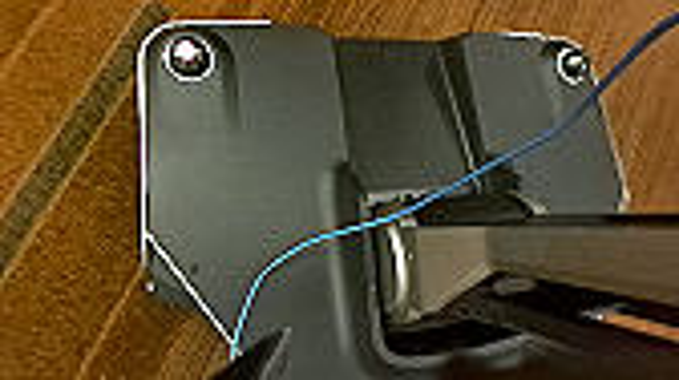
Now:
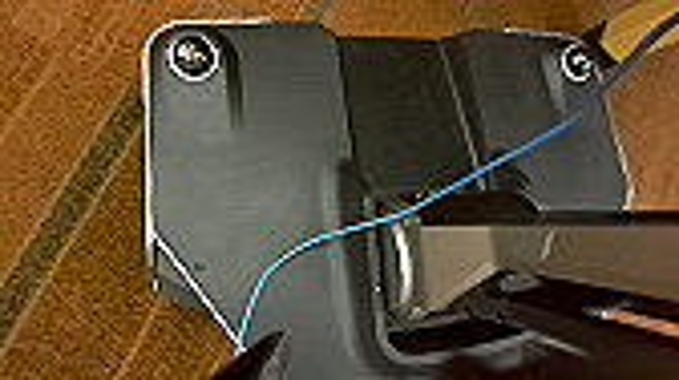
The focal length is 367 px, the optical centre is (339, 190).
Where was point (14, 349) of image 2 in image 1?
out of view
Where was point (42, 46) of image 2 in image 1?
out of view
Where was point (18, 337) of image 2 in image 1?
out of view
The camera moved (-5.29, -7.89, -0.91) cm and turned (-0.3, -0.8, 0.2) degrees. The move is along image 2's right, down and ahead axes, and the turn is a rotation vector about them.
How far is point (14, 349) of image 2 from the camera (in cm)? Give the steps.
In image 1: out of view, so can't triangulate
Estimated depth ~ 59.9 cm
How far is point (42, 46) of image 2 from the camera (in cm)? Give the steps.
In image 1: out of view, so can't triangulate
Estimated depth ~ 63.7 cm
